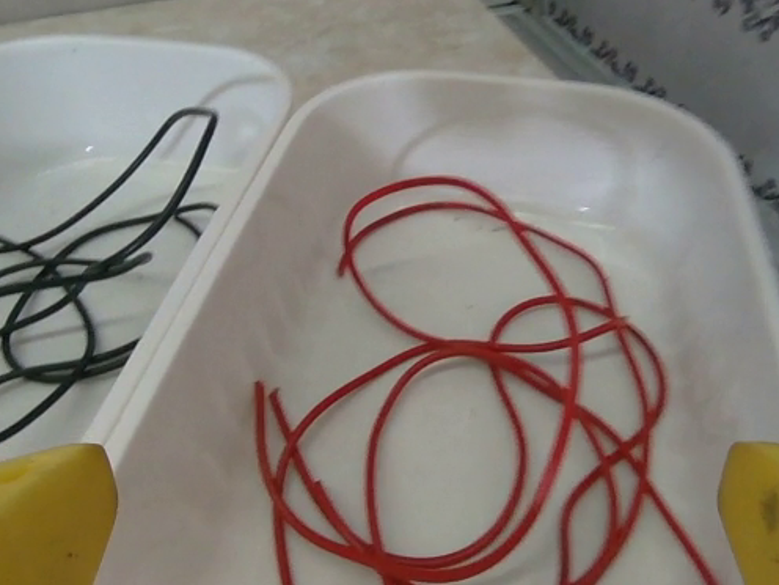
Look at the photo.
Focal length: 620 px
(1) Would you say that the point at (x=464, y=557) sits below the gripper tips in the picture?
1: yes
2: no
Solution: 1
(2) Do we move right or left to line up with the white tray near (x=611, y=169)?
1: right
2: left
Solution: 1
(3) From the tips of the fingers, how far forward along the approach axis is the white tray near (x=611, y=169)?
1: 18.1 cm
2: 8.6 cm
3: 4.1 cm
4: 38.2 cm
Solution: 1
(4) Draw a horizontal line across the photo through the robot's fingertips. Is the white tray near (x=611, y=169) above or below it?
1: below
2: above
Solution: 2
